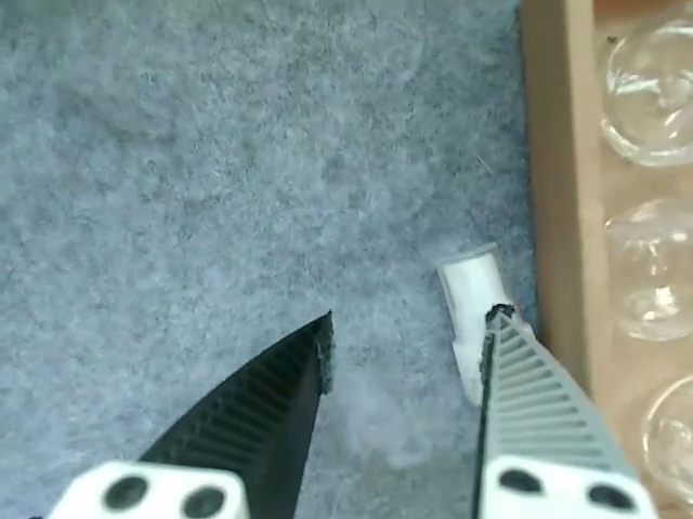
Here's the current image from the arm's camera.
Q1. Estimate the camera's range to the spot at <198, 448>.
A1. Approximately 8.7cm.

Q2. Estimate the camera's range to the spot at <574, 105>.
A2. Approximately 9.8cm.

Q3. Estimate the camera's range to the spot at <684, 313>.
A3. Approximately 13.8cm.

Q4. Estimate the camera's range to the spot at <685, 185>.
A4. Approximately 13.4cm.

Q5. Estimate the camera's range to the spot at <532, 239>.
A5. Approximately 14.2cm.

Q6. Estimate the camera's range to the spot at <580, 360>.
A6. Approximately 11.1cm.

